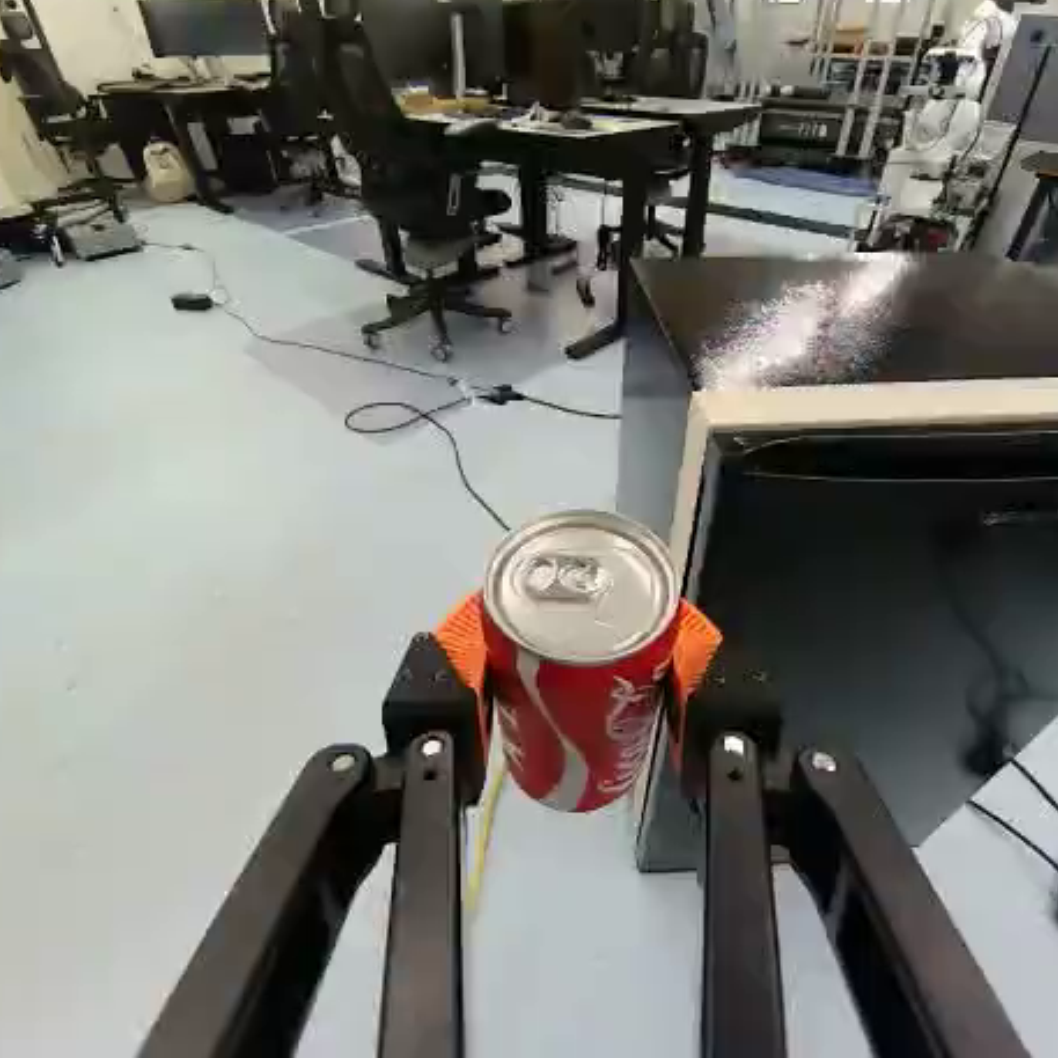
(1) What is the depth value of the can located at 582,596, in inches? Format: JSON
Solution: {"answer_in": 6.3}
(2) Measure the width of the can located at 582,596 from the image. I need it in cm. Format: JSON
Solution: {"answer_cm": 5.2}
